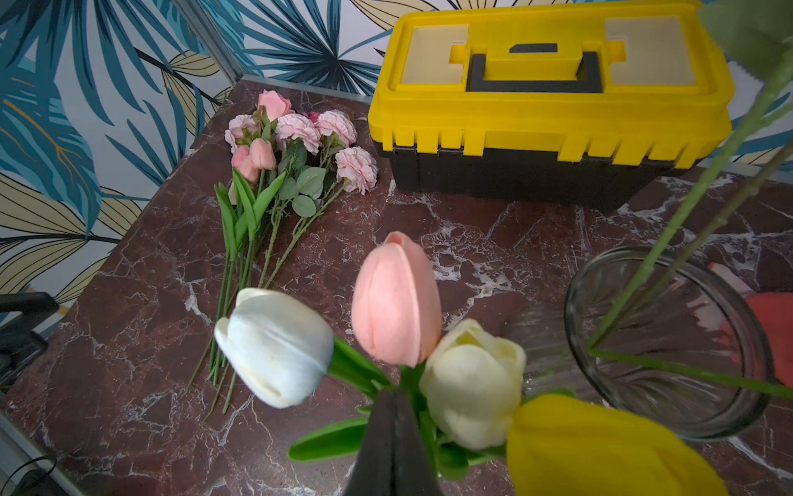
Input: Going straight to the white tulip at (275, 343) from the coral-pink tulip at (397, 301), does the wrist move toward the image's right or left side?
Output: Left
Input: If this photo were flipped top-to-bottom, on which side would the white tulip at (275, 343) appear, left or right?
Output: Left
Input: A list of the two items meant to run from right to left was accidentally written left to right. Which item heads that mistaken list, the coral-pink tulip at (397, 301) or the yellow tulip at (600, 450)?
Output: The coral-pink tulip
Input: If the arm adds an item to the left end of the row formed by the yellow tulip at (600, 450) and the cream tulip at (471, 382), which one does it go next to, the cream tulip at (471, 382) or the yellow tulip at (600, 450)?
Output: The cream tulip
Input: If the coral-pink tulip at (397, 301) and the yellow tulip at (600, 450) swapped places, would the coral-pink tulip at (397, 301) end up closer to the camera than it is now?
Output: Yes
